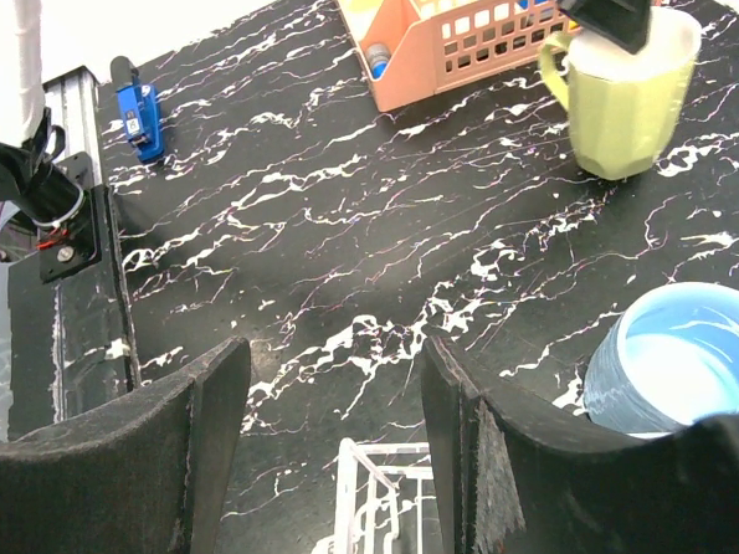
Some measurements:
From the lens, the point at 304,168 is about 53.3 cm away.
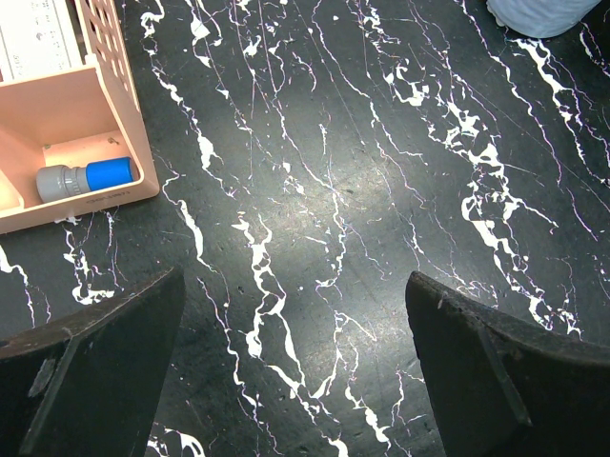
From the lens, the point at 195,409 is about 28.6 cm away.
